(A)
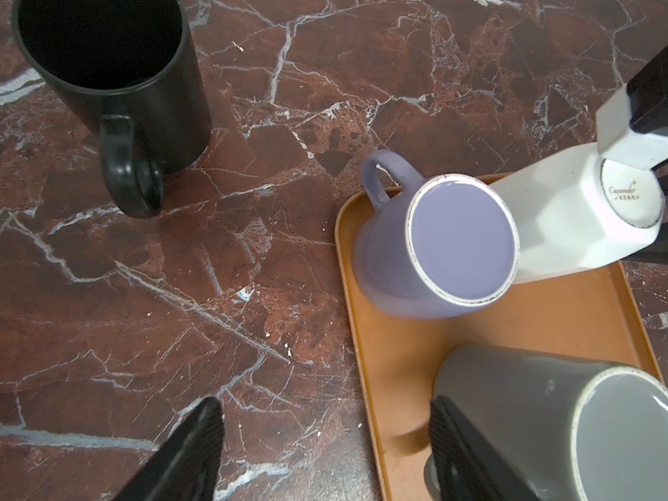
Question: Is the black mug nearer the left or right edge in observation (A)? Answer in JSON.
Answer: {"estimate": "left"}

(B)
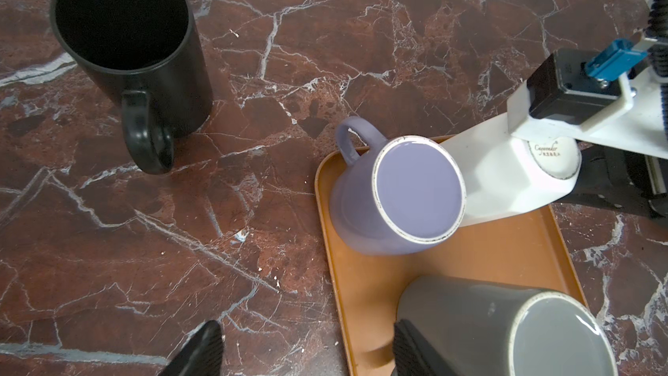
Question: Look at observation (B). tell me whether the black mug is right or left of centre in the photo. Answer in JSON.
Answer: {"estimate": "left"}

